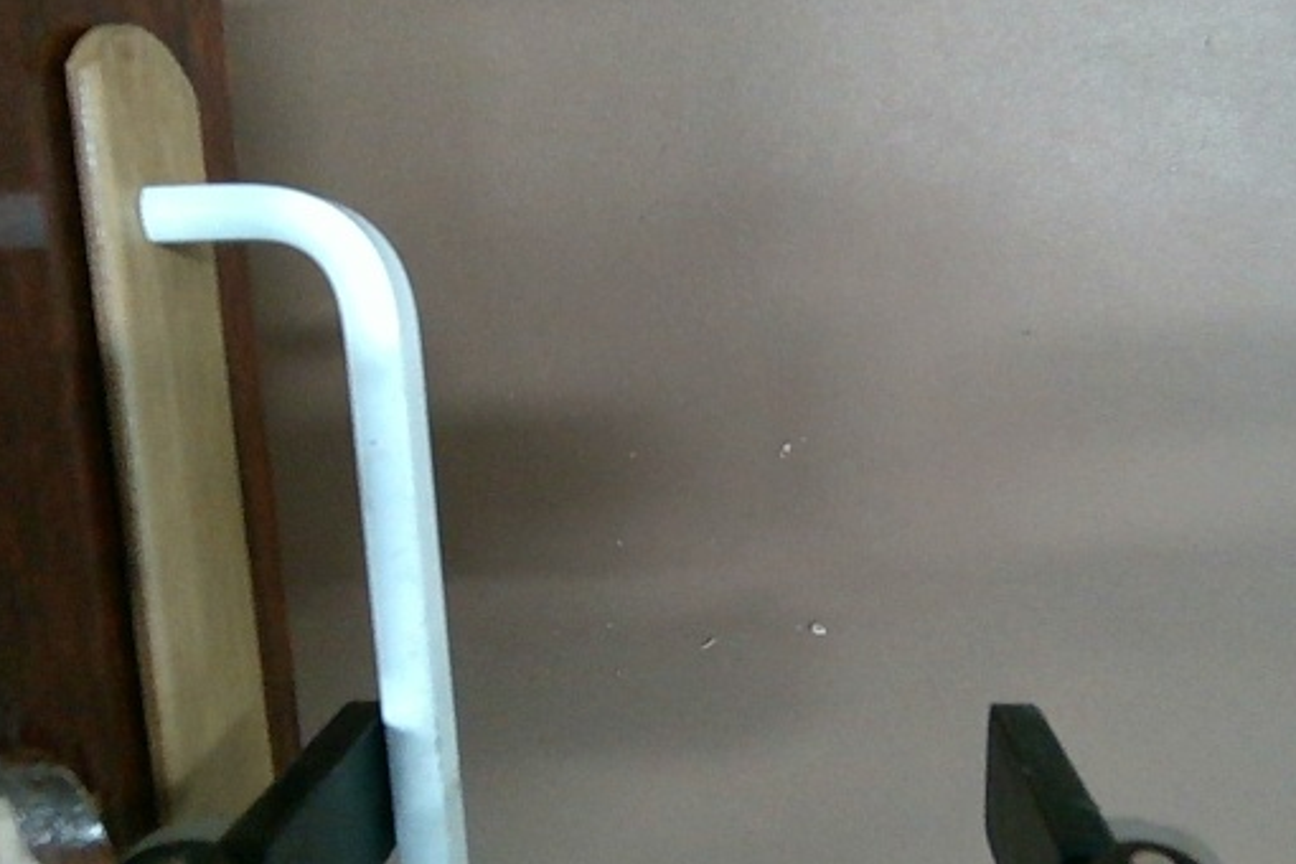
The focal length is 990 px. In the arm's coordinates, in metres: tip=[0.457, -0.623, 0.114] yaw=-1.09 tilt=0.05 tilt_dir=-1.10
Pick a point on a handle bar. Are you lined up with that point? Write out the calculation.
Handle bar: at (397, 534)
Going straight down, the gripper lands at: (705, 570)
Offset right in the picture: about -0.038 m
Offset up in the picture: about 0.047 m
Picture right, in the arm's axes = (cos(yaw), sin(yaw)) = (cos(-1.09), sin(-1.09)) = (0.462, -0.887)
Picture up, in the arm's axes = (-sin(yaw), cos(yaw)) = (0.887, 0.462)
Move = offset right * picture right + offset up * picture up = -0.038 * (0.462, -0.887) + 0.047 * (0.887, 0.462) = (0.024, 0.055) m
New position = tip + move = (0.457, -0.623) + (0.024, 0.055) = (0.481, -0.568) m
Length of the move = sqrt(0.024^2 + 0.055^2) = 0.060 m
Lined up (within 0.02 m)? 0.060 >= 0.02, so no
